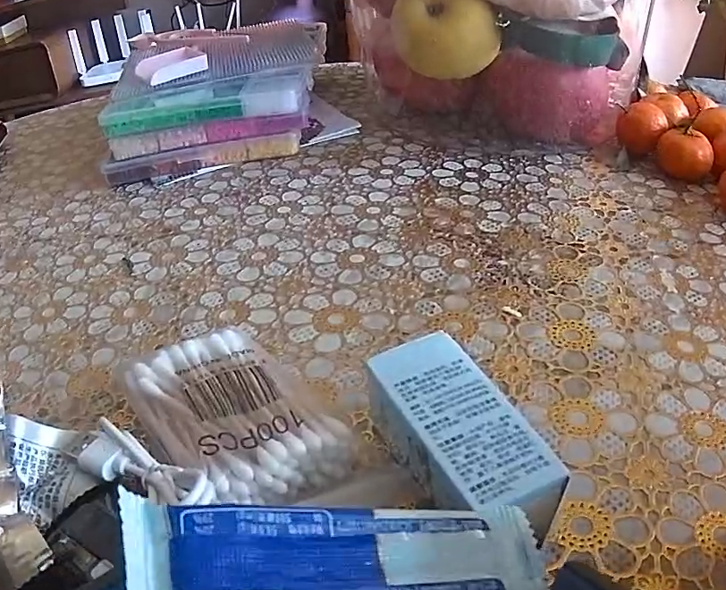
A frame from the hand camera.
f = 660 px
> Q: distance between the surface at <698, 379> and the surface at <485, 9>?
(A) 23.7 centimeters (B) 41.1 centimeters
(A)
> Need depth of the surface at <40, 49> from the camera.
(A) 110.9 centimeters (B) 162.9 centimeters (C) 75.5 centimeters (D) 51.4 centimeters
(B)
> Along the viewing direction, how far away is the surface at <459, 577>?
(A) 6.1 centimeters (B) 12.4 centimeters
(B)
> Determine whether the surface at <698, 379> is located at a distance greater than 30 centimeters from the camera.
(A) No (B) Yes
(A)
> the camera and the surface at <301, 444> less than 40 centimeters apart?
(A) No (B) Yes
(B)
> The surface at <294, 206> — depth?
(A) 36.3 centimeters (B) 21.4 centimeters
(A)
